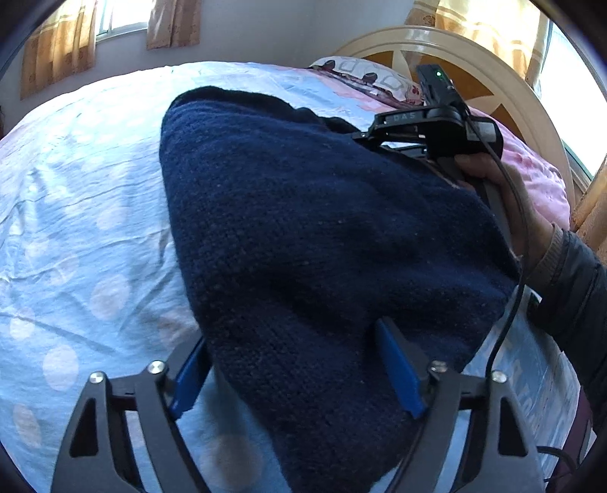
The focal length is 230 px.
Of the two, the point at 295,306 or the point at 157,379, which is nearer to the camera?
the point at 157,379

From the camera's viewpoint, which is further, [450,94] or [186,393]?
[450,94]

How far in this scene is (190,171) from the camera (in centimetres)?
11.3

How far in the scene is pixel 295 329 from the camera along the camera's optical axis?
9.2 cm

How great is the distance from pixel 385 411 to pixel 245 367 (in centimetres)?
6.5

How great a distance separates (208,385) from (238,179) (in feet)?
0.342

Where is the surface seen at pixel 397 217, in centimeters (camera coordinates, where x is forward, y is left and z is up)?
(12.6, -5.9, 2.5)

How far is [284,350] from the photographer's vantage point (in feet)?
0.283

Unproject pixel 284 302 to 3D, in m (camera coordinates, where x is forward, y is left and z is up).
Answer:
(0.095, 0.004, -0.017)

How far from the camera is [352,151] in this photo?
143 millimetres

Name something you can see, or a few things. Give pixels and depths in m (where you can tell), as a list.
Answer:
- navy knitted sweater [304, 235]: 0.101 m
- blue bed sheet [76, 212]
- pink pillow [531, 175]

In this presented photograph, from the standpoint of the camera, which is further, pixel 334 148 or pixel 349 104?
pixel 349 104

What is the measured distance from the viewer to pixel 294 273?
0.095m

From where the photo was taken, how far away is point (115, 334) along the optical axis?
0.098m

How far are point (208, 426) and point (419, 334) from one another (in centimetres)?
11.8

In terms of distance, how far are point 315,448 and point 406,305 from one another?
0.271 ft

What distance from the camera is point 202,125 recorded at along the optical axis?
0.131m

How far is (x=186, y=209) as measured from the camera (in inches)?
4.09
